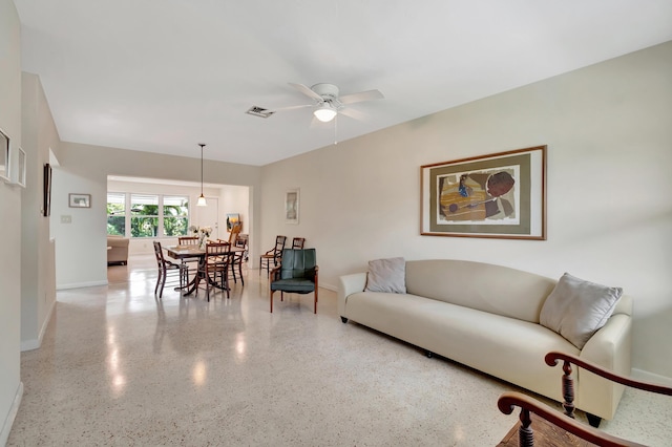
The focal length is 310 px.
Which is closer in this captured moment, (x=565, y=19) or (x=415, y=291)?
(x=565, y=19)

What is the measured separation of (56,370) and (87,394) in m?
0.63

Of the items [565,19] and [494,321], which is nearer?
[565,19]

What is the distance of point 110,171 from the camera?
5.99 meters

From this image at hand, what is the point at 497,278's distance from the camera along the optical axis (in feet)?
10.4

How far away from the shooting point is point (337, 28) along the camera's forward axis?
7.39 feet

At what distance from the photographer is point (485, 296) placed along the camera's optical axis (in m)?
3.18

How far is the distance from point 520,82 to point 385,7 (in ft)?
6.05

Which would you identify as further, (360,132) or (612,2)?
(360,132)

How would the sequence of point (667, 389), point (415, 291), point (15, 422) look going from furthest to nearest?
point (415, 291) → point (15, 422) → point (667, 389)

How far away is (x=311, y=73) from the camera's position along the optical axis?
9.50 feet

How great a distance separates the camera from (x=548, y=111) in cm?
300

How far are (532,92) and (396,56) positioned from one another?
1554mm

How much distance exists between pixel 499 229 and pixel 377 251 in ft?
5.96

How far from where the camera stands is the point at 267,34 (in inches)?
91.1

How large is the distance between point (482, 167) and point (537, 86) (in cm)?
91

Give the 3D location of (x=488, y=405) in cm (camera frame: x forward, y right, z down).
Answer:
(224, 111, 132)

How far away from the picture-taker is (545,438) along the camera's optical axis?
4.52 feet

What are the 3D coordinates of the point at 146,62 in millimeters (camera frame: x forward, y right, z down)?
(2750, -1694, -1440)

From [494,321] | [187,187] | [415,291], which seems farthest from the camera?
[187,187]

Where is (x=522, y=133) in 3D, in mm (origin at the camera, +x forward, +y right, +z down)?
(3178, 1925, -927)

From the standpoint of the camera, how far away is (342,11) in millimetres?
2068

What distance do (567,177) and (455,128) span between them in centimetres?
133
